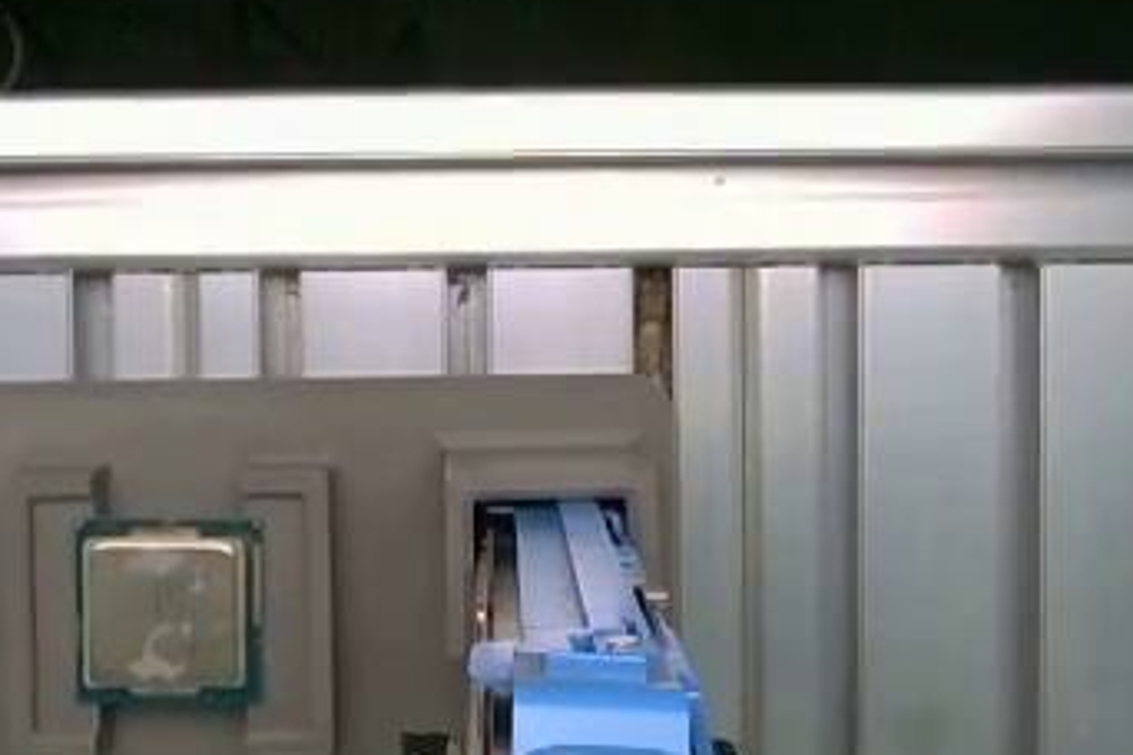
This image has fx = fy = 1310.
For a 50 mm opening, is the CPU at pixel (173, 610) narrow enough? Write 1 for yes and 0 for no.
1
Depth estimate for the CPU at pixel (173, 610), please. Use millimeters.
Approx. 260 mm.
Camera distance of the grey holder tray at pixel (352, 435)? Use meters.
Approx. 0.27 m.
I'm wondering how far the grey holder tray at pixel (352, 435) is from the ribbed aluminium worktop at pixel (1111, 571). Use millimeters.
Approx. 168 mm.
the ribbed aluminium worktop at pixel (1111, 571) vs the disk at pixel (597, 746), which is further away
The ribbed aluminium worktop.
